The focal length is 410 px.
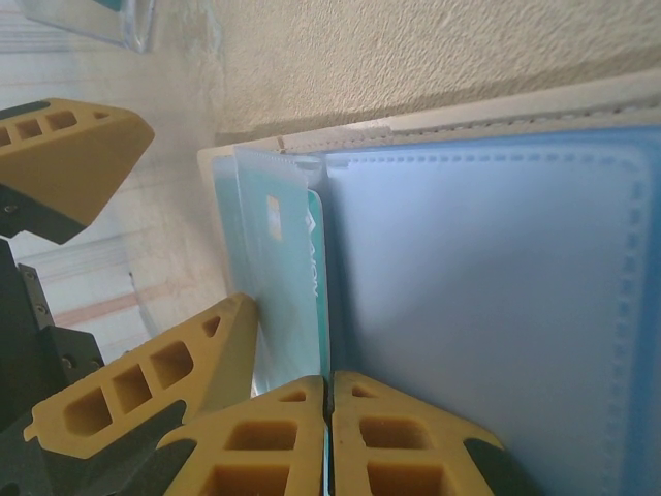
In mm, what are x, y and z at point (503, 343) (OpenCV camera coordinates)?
(25, 14, 58)

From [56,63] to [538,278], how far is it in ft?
2.364

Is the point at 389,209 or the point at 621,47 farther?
the point at 389,209

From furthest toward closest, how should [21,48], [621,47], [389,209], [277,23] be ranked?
1. [21,48]
2. [277,23]
3. [389,209]
4. [621,47]

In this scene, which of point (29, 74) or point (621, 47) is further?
point (29, 74)

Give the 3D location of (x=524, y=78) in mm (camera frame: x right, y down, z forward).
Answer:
(25, -21, 51)

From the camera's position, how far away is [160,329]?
52.9 cm

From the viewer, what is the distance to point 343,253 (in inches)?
3.40

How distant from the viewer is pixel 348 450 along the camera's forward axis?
6.1 cm

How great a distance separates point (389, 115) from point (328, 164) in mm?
17

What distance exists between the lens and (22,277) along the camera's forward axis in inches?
6.75

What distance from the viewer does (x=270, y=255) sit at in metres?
0.114

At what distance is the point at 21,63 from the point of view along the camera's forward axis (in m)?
0.557

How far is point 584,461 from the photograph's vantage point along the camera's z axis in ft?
0.175

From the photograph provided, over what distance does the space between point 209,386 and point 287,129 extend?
0.237ft

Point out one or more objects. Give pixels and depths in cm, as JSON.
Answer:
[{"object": "card holder", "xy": [484, 289], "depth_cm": 5.9}]

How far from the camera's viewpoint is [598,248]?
0.147 feet

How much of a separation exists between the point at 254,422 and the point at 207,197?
0.129 meters
